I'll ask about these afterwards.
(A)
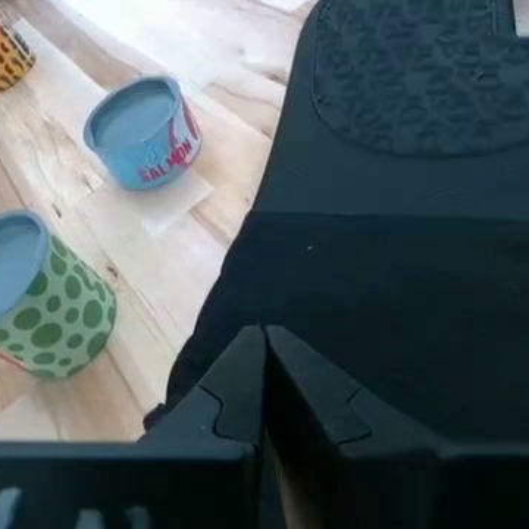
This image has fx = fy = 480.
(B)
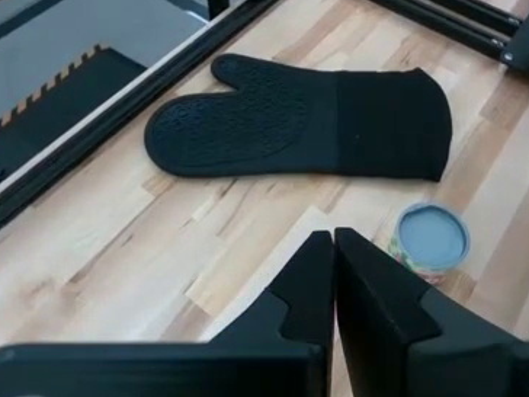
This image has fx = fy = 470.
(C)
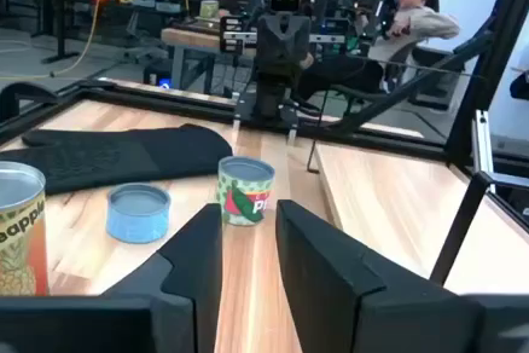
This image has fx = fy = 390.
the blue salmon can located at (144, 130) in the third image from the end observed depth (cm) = 28.5
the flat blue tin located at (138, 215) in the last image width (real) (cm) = 6.0
